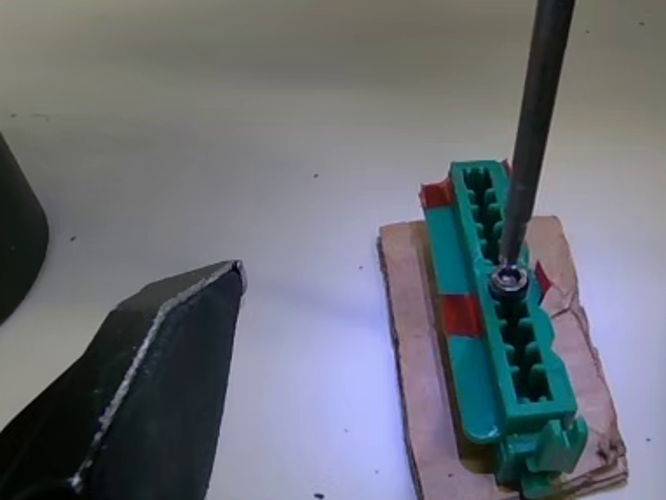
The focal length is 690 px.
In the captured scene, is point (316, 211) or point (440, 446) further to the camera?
point (316, 211)

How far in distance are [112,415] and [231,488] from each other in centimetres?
2.9

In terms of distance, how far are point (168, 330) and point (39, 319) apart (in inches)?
1.66

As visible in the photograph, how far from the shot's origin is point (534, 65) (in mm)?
66

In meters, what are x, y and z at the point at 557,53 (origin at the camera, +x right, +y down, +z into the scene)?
(0.021, -0.019, 0.064)

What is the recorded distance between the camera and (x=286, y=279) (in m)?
0.114

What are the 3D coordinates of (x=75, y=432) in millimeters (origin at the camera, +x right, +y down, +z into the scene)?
(-23, 17, 66)

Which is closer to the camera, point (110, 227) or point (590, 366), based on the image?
point (590, 366)

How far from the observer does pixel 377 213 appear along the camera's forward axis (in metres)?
0.121

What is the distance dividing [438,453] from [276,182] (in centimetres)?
6.1

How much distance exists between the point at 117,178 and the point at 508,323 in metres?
0.079

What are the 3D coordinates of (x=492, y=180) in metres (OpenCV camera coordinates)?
(0.024, -0.011, 0.103)

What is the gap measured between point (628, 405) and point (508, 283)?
0.084ft

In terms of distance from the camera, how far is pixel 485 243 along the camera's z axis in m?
0.098

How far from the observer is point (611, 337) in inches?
3.94

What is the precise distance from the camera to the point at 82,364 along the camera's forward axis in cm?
7.4

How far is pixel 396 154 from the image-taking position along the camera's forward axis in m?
0.131

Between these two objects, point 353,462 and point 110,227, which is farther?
point 110,227

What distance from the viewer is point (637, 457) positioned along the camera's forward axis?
0.088 metres

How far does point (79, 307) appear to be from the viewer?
11.4 cm
